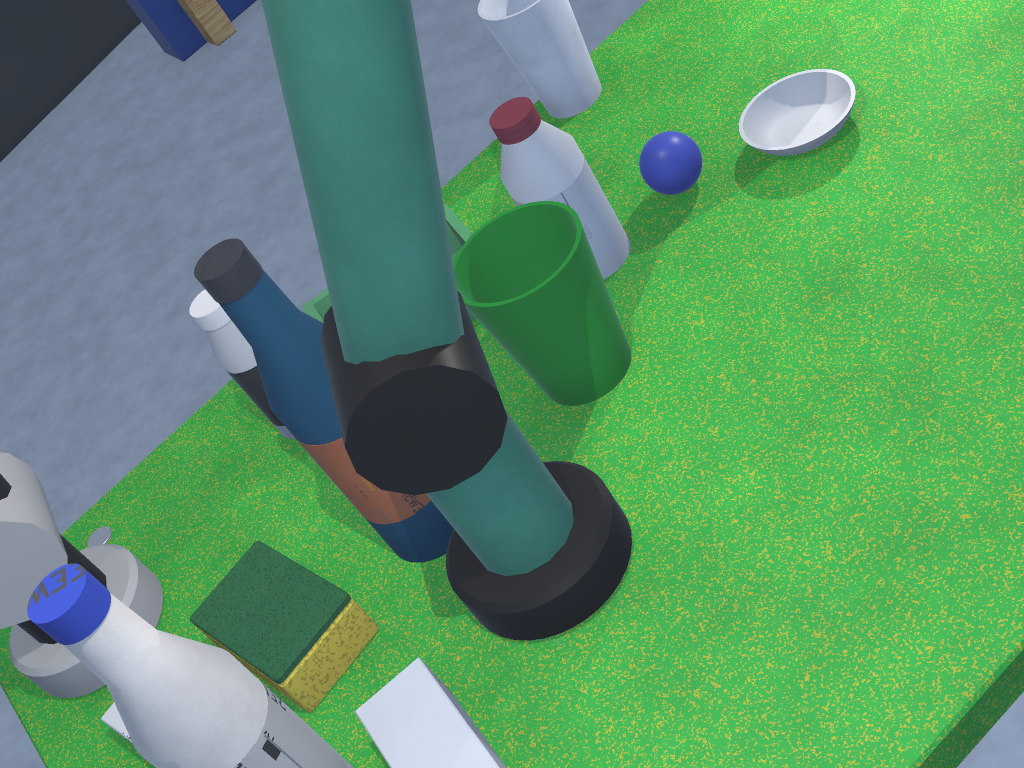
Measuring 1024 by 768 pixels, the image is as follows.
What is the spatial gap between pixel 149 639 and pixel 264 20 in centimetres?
314.3

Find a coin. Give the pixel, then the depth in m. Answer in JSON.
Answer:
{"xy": [100, 536], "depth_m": 1.013}

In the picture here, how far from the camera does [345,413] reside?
0.659 metres

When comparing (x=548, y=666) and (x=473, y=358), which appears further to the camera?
(x=548, y=666)

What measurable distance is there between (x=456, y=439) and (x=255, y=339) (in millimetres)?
138

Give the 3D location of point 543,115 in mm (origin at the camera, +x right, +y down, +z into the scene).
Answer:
(25, -212, 1120)

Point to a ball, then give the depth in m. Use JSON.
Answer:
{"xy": [670, 163], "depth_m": 0.945}

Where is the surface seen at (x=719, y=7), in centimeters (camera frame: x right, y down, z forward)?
(16.2, -29.4, 110.8)

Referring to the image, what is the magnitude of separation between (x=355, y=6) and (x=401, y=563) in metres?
0.402

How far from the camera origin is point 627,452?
834mm

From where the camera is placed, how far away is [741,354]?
33.27 inches

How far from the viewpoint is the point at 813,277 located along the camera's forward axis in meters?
0.861

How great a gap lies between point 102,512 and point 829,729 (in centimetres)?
58.8

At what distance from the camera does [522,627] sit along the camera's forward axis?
2.491ft

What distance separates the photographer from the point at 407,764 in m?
0.707

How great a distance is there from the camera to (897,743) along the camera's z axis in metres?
0.638

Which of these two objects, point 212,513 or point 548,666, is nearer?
point 548,666

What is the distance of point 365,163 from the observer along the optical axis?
588mm

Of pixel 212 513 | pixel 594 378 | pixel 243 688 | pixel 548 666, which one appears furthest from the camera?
pixel 212 513
